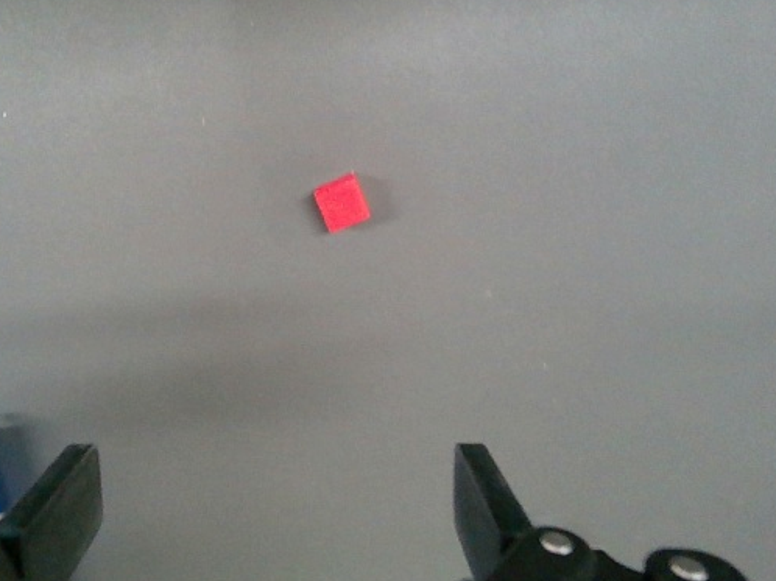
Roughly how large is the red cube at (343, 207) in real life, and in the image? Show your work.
Actual size: about 3.9 cm
Edge pixels: (333, 181), (350, 224)
Apparent size = sqrt((350 - 333)^2 + (224 - 181)^2) = 46 px
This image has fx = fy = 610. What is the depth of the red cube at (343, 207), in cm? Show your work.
Depth = focal length * actual size / apparent size = 610 * 3.9 / 46 = 51.7 cm
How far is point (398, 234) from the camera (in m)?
0.53
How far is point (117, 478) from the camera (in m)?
0.59
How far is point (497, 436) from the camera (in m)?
0.56
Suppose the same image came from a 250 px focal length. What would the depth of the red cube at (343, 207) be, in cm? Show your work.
Depth = focal length * actual size / apparent size = 250 * 3.9 / 46 = 21.2 cm
